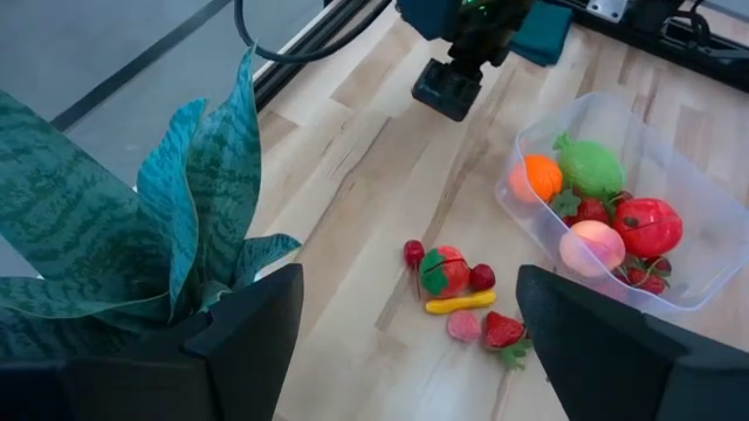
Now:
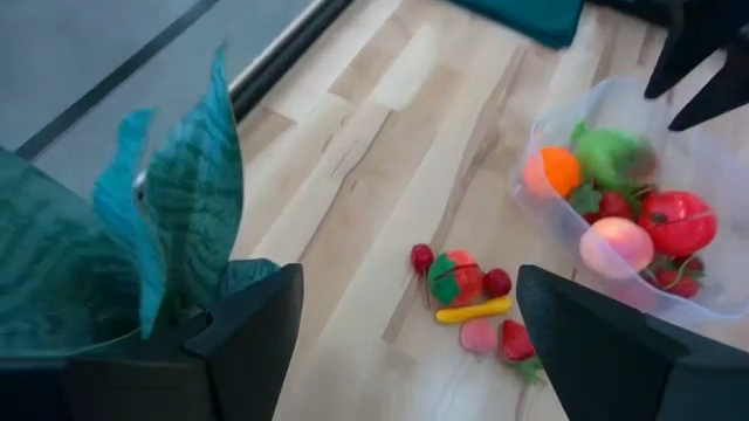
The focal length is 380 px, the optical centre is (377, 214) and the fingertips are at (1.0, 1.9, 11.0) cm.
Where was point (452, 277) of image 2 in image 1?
[440, 270]
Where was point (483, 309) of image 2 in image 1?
[470, 301]
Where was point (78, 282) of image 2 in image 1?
[114, 253]
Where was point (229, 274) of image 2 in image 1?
[246, 250]
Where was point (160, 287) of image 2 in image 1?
[191, 254]
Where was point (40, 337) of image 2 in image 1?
[86, 294]
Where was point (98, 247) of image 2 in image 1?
[134, 222]
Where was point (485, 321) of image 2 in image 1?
[470, 312]
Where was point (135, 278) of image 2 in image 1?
[161, 251]
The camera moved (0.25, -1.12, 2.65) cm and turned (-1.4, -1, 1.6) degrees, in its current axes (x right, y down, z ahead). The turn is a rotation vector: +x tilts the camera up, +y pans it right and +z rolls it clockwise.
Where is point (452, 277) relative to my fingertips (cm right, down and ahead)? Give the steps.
In image 1: (440, 270)
Lens distortion: small
Without the rotation = (440, 270) rotated by (1.4, 1, -1.6) degrees = (448, 259)
Disparity in y = 259 - 277 = -18 px
Pixels from centre = 259 - 214 = 45 px
Depth = (focal length * move down - pixels from centre * move ahead) / disparity = (380 * (-1.12) - 45 * 2.65) / (-18) = (-425.6 - 119.25) / (-18) = -544.85 / (-18) = 30.3 cm
Right of the camera = (x - centre x) * depth / focal length = (452 - 377) * 30.3 / 380 = 6.0 cm
Down from the camera = (y - centre y) * depth / focal length = (277 - 214) * 30.3 / 380 = 5.0 cm
From the fingertips = (right, down, depth) - fingertips = (6.0, 5.0, 30.3) - (1.0, 1.9, 11.0) = (5.0, 3.1, 19.3) cm
Between the fingers? no
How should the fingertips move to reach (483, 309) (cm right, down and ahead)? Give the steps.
In image 1: (470, 301)
Lens distortion: small
Without the rotation = (470, 301) rotated by (1.4, 1, -1.6) degrees = (479, 289)
Disparity in y = 289 - 309 = -20 px
Pixels from centre = 289 - 214 = 75 px
Depth = (focal length * move down - pixels from centre * move ahead) / disparity = (380 * (-1.12) - 75 * 2.65) / (-20) = (-425.6 - 198.75) / (-20) = -624.35 / (-20) = 31.2 cm
Right of the camera = (x - centre x) * depth / focal length = (483 - 377) * 31.2 / 380 = 8.7 cm
Down from the camera = (y - centre y) * depth / focal length = (309 - 214) * 31.2 / 380 = 7.8 cm
From the fingertips = (right, down, depth) - fingertips = (8.7, 7.8, 31.2) - (1.0, 1.9, 11.0) = (7.7, 5.9, 20.2) cm
Between the fingers? no
